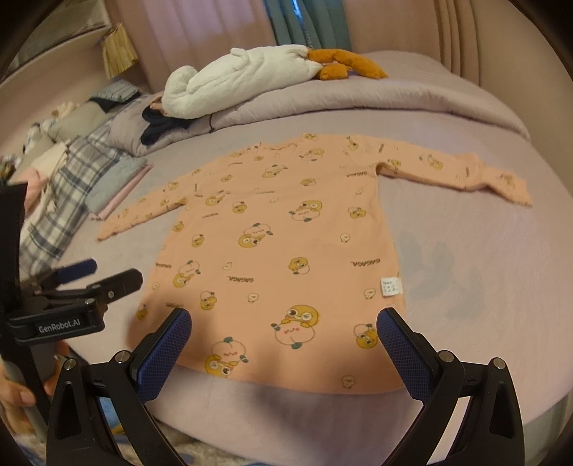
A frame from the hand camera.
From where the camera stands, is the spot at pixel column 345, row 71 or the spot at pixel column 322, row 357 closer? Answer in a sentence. The spot at pixel column 345, row 71 and the spot at pixel column 322, row 357 differ in depth, and the closer of them is the spot at pixel column 322, row 357.
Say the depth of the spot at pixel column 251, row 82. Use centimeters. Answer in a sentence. Seen from the camera, the spot at pixel column 251, row 82 lies at a depth of 63.7 cm.
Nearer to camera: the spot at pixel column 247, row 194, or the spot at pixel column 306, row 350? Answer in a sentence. Comparing the spot at pixel column 247, row 194 and the spot at pixel column 306, row 350, the smaller distance from the camera belongs to the spot at pixel column 306, row 350.
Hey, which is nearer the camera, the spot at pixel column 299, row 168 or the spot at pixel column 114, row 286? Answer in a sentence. Between the spot at pixel column 299, row 168 and the spot at pixel column 114, row 286, the one more in the foreground is the spot at pixel column 114, row 286.
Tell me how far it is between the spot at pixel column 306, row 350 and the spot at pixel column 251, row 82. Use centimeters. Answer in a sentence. The actual distance between the spot at pixel column 306, row 350 and the spot at pixel column 251, row 82 is close to 84.2 cm.
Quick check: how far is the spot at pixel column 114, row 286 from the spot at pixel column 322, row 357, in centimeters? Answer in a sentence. The distance separating the spot at pixel column 114, row 286 and the spot at pixel column 322, row 357 is roughly 23.9 cm.
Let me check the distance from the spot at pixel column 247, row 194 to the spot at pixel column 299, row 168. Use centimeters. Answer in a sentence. The actual distance between the spot at pixel column 247, row 194 and the spot at pixel column 299, row 168 is close to 13.0 cm.
